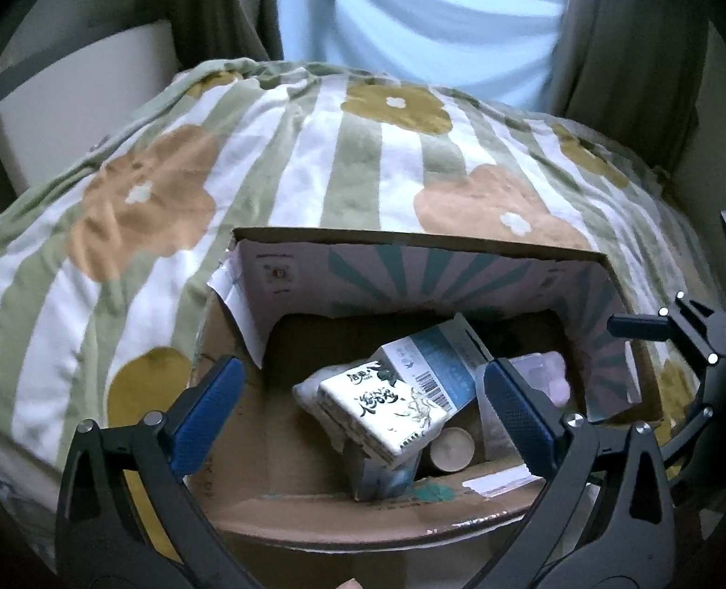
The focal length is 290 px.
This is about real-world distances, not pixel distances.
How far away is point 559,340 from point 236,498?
0.319m

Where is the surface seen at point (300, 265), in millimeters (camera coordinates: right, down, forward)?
(-43, -20, 196)

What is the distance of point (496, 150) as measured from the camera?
0.475 m

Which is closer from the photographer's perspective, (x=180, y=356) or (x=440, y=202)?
(x=180, y=356)

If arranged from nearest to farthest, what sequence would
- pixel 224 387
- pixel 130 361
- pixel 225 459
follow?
pixel 224 387
pixel 225 459
pixel 130 361

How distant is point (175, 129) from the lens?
334mm

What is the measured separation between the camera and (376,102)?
20.91 inches

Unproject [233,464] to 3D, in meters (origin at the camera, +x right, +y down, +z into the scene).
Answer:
(-0.075, 0.100, 0.133)

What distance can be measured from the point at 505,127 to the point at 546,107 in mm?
449

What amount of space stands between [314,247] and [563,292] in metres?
0.243

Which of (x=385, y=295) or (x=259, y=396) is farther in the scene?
(x=385, y=295)

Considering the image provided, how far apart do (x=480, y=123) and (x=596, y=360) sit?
0.582m

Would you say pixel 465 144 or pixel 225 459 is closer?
pixel 225 459

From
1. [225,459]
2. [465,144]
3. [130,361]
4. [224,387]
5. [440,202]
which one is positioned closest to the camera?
[224,387]

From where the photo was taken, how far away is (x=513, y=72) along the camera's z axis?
67.1 cm

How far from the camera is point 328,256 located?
19.2cm

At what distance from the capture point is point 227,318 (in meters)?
0.160

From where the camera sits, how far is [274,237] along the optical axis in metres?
0.174

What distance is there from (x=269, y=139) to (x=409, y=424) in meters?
0.428

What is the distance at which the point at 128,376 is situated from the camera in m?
0.199

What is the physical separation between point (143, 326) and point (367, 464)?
0.252 metres

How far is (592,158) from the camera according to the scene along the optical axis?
0.516 metres

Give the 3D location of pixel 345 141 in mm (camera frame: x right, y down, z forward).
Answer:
(-29, -240, 405)
